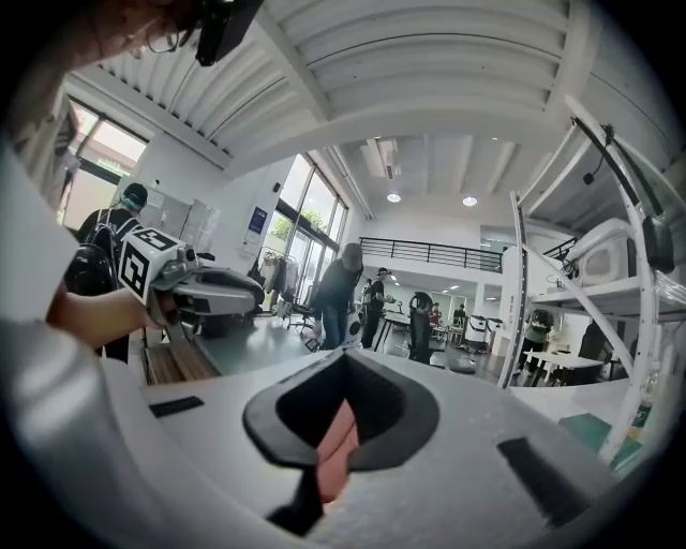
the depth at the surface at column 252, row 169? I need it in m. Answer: 1.901 metres.
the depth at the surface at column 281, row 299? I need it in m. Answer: 3.619 metres.
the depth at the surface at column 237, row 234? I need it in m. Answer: 2.519 metres.
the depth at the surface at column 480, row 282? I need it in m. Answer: 5.145 metres.
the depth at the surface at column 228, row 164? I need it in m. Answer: 1.976 metres.
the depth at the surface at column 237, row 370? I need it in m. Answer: 1.409 metres.
